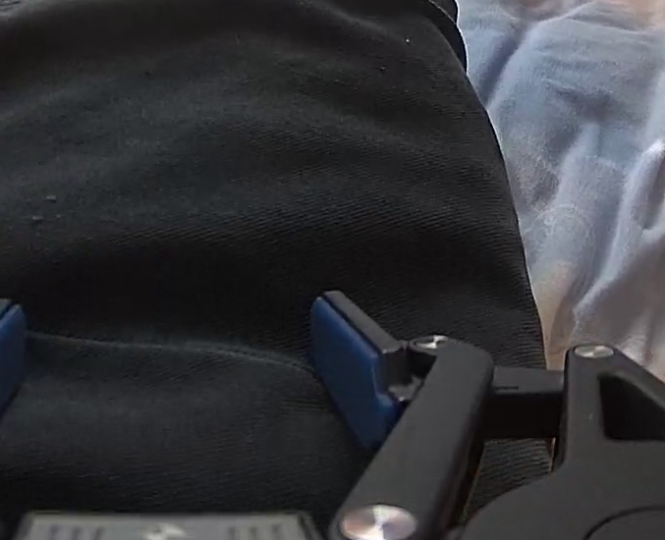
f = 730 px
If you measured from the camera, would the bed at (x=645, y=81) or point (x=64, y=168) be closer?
point (x=64, y=168)
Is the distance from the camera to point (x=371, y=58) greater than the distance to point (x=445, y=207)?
Yep.
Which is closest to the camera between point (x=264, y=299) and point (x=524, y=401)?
point (x=524, y=401)
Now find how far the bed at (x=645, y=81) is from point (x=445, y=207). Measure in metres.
0.195
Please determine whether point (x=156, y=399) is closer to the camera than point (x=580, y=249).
Yep.
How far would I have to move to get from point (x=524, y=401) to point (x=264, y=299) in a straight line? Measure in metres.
0.101
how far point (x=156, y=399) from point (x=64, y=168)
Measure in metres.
0.094
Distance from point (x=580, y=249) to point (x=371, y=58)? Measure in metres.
0.101
